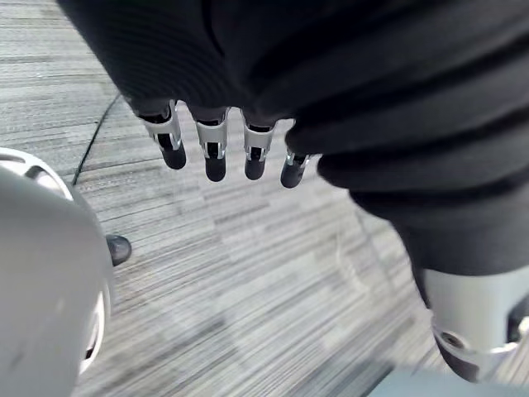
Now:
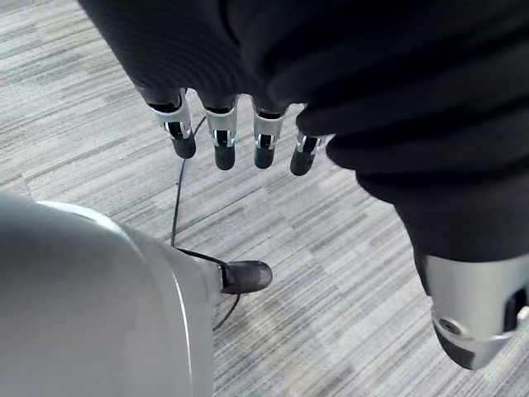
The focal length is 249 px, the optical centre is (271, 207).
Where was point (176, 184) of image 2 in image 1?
[95, 122]
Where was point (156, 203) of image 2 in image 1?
[67, 135]
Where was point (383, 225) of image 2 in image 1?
[279, 216]
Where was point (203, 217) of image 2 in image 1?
[116, 164]
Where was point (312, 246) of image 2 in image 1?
[216, 219]
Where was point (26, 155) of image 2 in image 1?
out of view
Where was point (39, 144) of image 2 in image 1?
out of view
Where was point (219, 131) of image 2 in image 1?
moved
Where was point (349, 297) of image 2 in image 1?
[236, 266]
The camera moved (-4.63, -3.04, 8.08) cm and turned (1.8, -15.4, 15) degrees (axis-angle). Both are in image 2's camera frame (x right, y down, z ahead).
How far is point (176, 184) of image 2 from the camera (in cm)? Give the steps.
In image 1: (95, 122)
Lens distortion: small
Corrected for the turn = (95, 122) rotated by (-1.8, 15.4, -15) degrees = (169, 175)
Disparity in y = 175 - 184 = -9 px, too small to triangulate
Depth ~ 61.0 cm
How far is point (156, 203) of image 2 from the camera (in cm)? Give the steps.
In image 1: (67, 135)
Lens distortion: small
Corrected for the turn = (67, 135) rotated by (-1.8, 15.4, -15) degrees = (152, 192)
Disparity in y = 192 - 203 = -11 px
Pixels from centre = 192 - 207 = -15 px
Depth = (focal length * move down - pixels from centre * move ahead) / disparity = (249 * (-3.04) - (-15) * 8.08) / (-11) = (-756.96 - (-121.2)) / (-11) = -635.76 / (-11) = 57.8 cm
